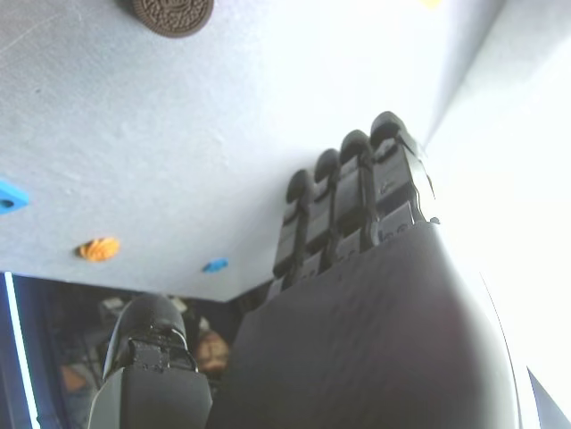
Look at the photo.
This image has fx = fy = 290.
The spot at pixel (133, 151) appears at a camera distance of 25.3 centimeters.
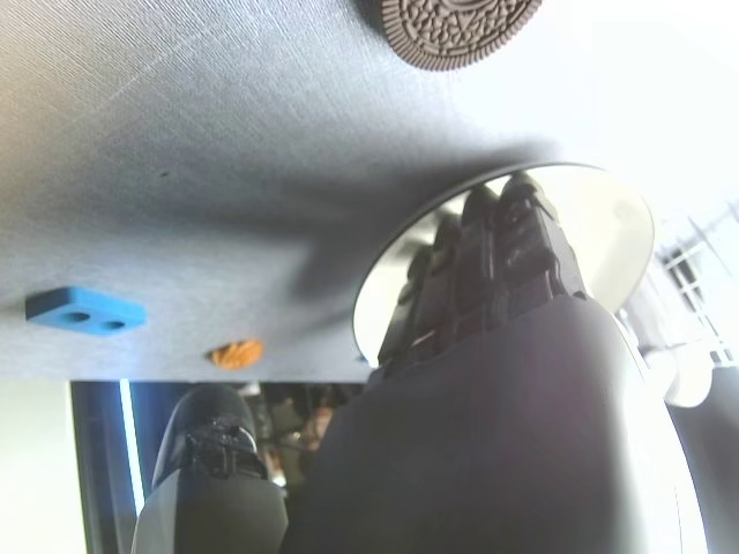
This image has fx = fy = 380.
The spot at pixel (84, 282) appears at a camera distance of 15.7 centimeters.
